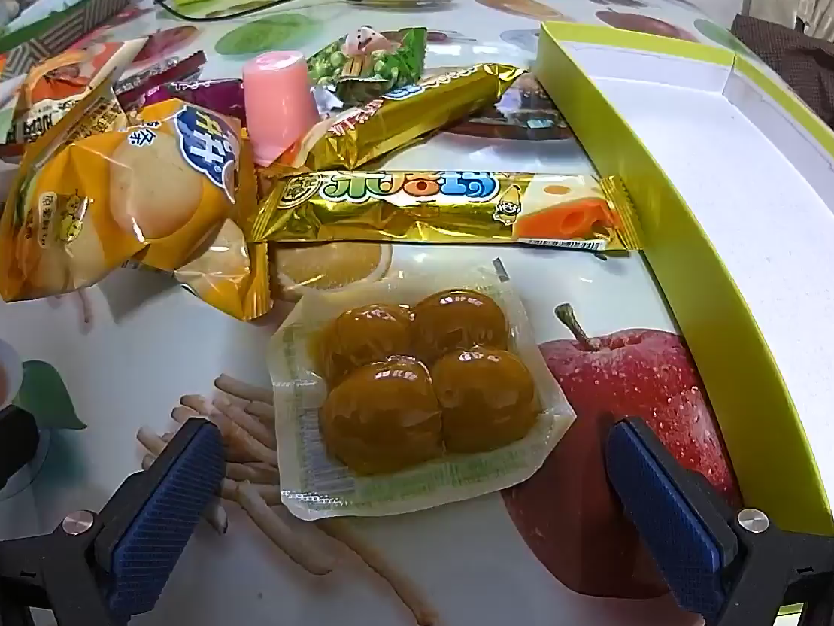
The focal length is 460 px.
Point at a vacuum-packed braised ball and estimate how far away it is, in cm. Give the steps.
Location: (420, 391)
Edges: (366, 365), (394, 472)
Size in pixels = sqrt((394 - 366)^2 + (472 - 365)^2) = 111 px
Physical size ≈ 2.7 cm
Depth = focal length * physical size / size in pixels = 460 * 2.7 / 111 = 11.2 cm
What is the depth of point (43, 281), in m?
0.090
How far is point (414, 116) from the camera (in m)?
0.180
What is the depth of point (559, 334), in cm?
13.5
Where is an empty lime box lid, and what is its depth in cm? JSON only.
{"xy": [664, 229], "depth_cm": 13.5}
